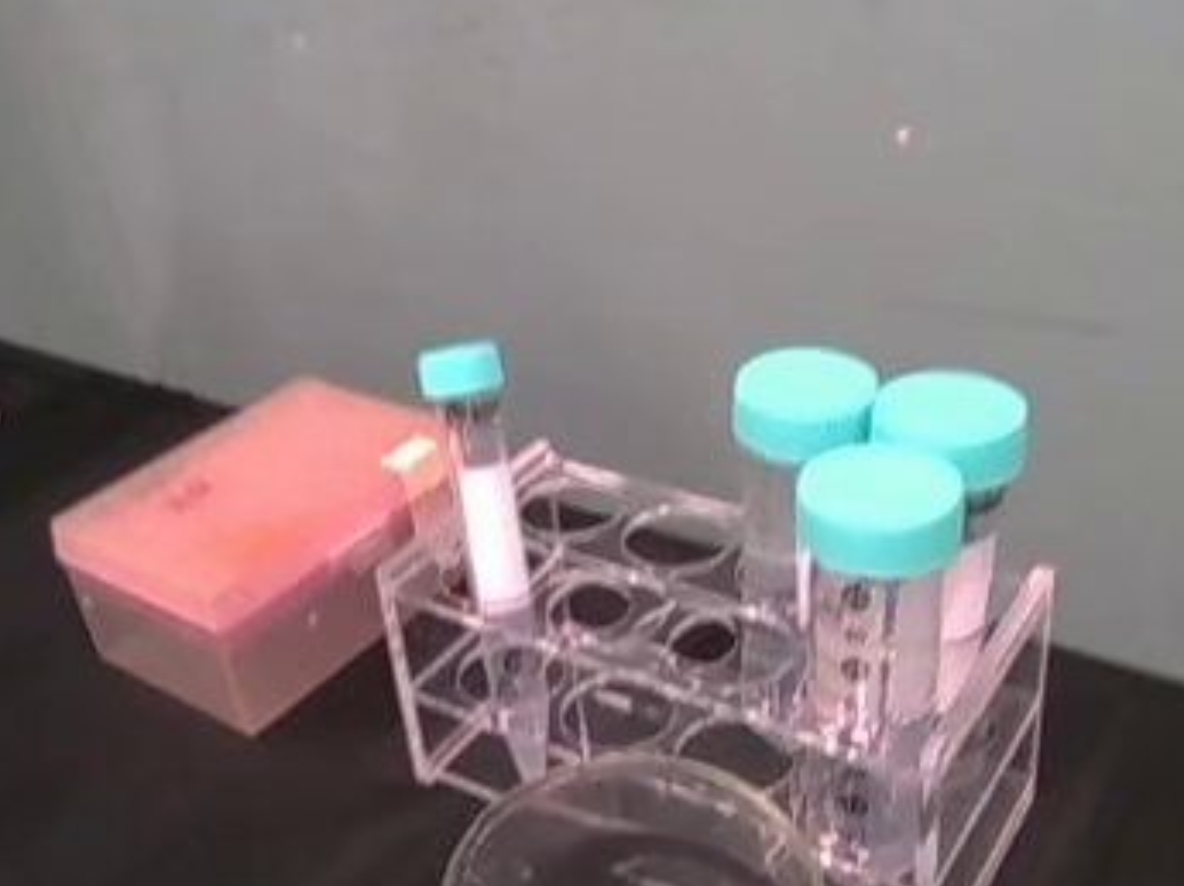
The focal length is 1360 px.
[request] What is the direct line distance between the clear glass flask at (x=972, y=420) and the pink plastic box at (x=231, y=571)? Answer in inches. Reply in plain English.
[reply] distance from the clear glass flask at (x=972, y=420) to the pink plastic box at (x=231, y=571) is roughly 8.5 inches
